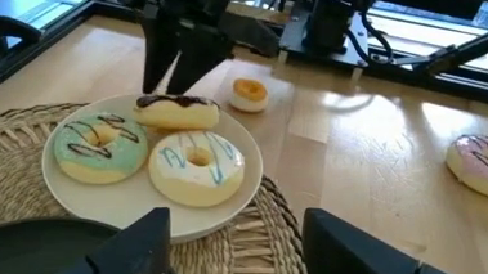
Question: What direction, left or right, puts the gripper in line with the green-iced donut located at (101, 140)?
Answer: Left, no doubt.

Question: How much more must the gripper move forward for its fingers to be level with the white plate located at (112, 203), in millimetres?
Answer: 218 mm forward.

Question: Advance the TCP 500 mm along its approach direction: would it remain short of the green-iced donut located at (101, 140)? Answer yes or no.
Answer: No.

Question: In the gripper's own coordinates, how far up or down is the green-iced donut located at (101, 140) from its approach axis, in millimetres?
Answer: Shift 63 mm down.

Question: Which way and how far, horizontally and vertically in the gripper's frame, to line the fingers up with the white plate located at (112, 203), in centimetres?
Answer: Shift 8 cm to the left and 10 cm down.

